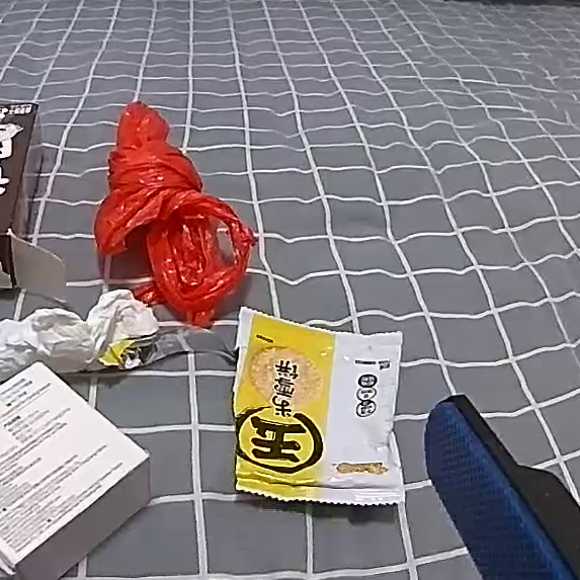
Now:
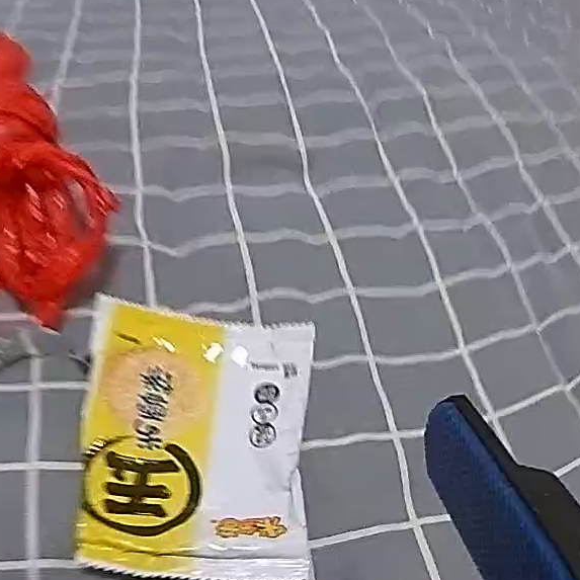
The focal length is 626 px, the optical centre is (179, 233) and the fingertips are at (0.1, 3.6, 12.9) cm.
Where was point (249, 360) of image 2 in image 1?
[353, 358]
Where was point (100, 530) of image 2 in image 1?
[251, 468]
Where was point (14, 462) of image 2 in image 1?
[182, 424]
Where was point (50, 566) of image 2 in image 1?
[210, 497]
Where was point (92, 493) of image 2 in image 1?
[243, 445]
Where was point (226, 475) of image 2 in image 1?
[340, 434]
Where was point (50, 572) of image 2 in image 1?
[210, 502]
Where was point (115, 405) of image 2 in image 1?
[258, 385]
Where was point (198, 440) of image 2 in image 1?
[318, 411]
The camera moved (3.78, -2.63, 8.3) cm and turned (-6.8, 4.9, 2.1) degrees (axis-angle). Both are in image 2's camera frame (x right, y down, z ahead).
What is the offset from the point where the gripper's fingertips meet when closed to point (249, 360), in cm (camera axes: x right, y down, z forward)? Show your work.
In image 1: (353, 358)
Lens distortion: small
Corrected for the turn = (353, 358) rotated by (6.8, -4.9, -2.1) degrees = (297, 275)
Parallax in y = 275 - 360 = -85 px
Pixels from centre = 275 - 233 = 42 px
Depth = (focal length * move down - pixels from centre * move ahead) / parallax = (626 * (-2.63) - 42 * 8.3) / (-85) = (-1646.38 - 348.6) / (-85) = -1994.98 / (-85) = 23.5 cm
Right of the camera ~ 2.7 cm
Down from the camera ~ 4.9 cm
Offset = (right, down, depth) - fingertips = (2.7, 4.9, 23.5) - (0.1, 3.6, 12.9) = (2.6, 1.3, 10.6) cm
Between the fingers? no
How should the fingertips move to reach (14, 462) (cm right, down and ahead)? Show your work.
In image 1: (182, 424)
Lens distortion: too large to triangulate
Depth by eye ~ 21.0 cm
Right of the camera ~ -6.0 cm
Down from the camera ~ 8.3 cm
Offset = (right, down, depth) - fingertips = (-6.0, 8.3, 21.0) - (0.1, 3.6, 12.9) = (-6.1, 4.7, 8.1) cm
Between the fingers? no
